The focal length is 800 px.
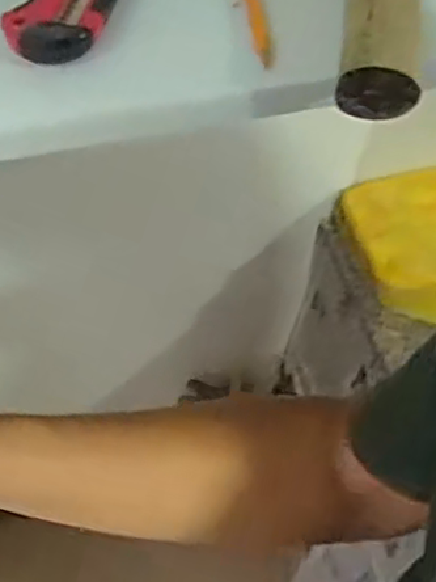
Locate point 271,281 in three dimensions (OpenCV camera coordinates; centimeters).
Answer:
(8.5, -1.6, 130.0)

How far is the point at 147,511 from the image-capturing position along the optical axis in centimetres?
44.4

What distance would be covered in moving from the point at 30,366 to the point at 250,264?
38.5 centimetres

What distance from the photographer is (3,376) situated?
49.34 inches

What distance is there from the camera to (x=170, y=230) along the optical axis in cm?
114.2

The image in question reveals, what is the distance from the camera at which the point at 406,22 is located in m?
0.385

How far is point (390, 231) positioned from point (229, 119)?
69.4 centimetres

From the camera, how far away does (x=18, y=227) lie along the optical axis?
3.397 ft

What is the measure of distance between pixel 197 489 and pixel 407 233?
687mm

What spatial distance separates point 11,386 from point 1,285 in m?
0.225

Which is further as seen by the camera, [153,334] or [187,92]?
[153,334]

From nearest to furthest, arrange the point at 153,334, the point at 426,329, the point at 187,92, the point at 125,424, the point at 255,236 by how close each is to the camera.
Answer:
the point at 187,92 → the point at 125,424 → the point at 426,329 → the point at 255,236 → the point at 153,334

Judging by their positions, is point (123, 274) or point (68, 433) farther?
point (123, 274)

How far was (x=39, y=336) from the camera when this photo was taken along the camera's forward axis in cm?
122.8

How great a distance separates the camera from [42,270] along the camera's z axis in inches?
44.15

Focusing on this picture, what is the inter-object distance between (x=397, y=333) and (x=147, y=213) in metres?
0.364

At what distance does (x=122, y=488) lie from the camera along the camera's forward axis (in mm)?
429

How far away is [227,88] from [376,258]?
69.5 centimetres

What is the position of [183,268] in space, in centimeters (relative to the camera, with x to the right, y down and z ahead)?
(-5.2, -3.5, 121.9)

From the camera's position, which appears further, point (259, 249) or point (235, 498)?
point (259, 249)

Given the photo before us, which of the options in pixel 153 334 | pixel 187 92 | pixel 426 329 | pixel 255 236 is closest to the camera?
pixel 187 92

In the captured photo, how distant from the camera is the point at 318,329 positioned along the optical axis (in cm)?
134.4

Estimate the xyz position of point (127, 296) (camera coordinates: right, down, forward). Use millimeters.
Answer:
(-141, 9, 1239)
